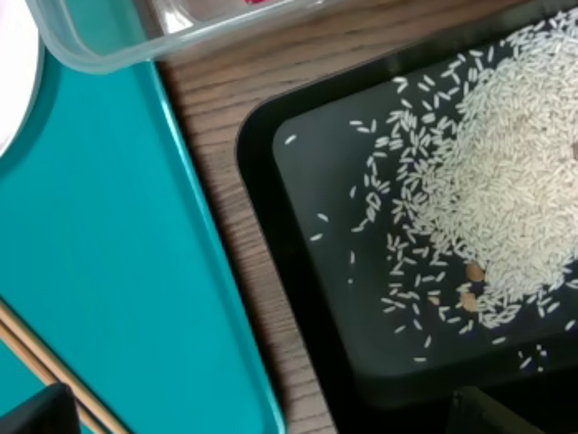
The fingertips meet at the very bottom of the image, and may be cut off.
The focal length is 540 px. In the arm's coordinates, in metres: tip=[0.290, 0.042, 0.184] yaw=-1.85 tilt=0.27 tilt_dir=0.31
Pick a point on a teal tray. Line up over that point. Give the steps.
Teal tray: pixel (83, 231)
Spot straight below the gripper: (318, 211)
Offset right in the image ≈ -0.132 m
Offset up in the image ≈ -0.016 m
Image right, in the arm's axes = (cos(yaw), sin(yaw)) = (cos(-1.85), sin(-1.85)) = (-0.276, -0.961)
Image up, in the arm's axes = (-sin(yaw), cos(yaw)) = (0.961, -0.276)
Move = offset right * image right + offset up * image up = -0.132 * (-0.276, -0.961) + (-0.016) * (0.961, -0.276) = (0.021, 0.131) m
New position = tip + move = (0.290, 0.042) + (0.021, 0.131) = (0.311, 0.173) m
Distance to move = sqrt(0.021^2 + 0.131^2) = 0.133 m
Lined up to begin with (within 0.02 m)? 0.133 >= 0.02, so no
